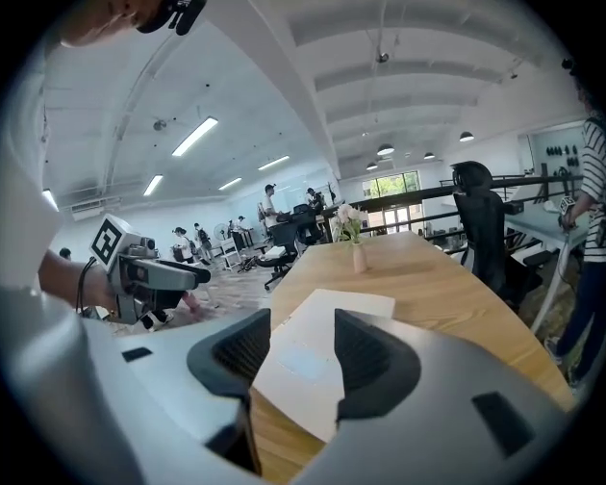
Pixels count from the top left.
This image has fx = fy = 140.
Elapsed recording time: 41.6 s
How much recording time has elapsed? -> 41.6 s
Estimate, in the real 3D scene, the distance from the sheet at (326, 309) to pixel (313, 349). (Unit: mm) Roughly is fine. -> 129
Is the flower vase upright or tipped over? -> The vase is standing upright.
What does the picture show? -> A gripper reaches over a wooden table with a pale sheet and a vase of flowers, in a large white room with people and desks in the background.
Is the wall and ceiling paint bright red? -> No, the walls and ceiling are white.
